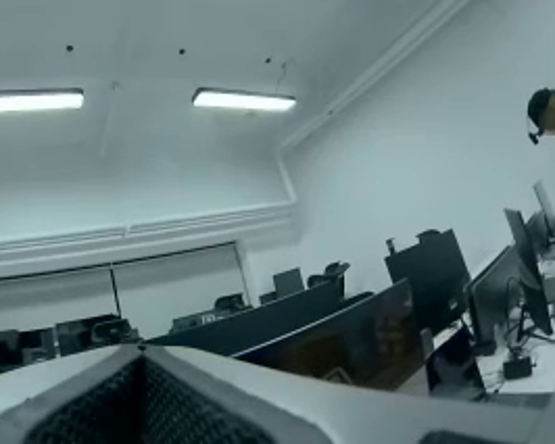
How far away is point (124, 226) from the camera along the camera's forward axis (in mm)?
2987

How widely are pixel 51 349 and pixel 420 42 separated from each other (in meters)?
5.21

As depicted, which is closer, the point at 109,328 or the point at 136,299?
the point at 109,328

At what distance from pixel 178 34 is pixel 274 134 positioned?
98.69 inches

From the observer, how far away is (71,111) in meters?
2.68

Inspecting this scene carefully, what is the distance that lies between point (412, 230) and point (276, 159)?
6.880ft

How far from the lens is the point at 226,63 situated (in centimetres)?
319.0

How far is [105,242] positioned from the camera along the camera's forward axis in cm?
305.7

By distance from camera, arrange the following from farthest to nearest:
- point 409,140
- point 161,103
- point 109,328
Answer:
point 409,140 → point 161,103 → point 109,328

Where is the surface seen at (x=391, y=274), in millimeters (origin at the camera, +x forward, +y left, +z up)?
(1318, -452, -204)

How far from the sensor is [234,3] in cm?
250.0

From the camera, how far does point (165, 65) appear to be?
110.16 inches

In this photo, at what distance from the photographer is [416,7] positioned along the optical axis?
126.30 inches

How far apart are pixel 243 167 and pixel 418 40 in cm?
267.5

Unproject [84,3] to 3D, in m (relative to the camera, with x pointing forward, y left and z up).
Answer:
(1.749, 1.332, 1.719)

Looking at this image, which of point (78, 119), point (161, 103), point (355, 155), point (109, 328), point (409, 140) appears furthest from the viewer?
point (355, 155)

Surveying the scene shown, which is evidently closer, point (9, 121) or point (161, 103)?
point (9, 121)

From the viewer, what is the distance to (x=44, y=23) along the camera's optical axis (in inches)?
66.77

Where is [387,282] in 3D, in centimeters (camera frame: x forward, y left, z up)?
(416.8, -138.2, -74.6)

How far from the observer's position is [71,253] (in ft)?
9.33

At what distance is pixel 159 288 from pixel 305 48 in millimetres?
3455

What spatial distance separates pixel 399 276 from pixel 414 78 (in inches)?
119.92

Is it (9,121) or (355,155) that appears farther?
(355,155)
